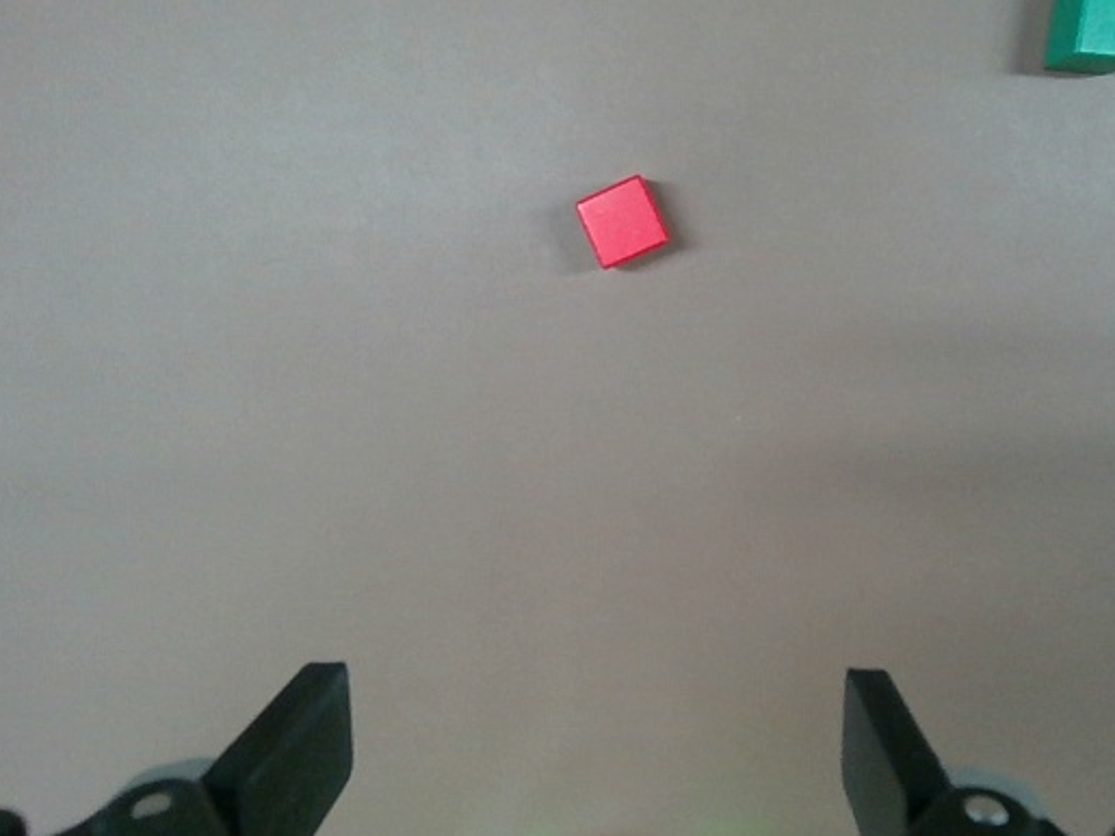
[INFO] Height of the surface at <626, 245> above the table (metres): 0.052
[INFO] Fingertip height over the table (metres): 0.482
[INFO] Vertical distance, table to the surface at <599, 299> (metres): 0.000
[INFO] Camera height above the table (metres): 0.631
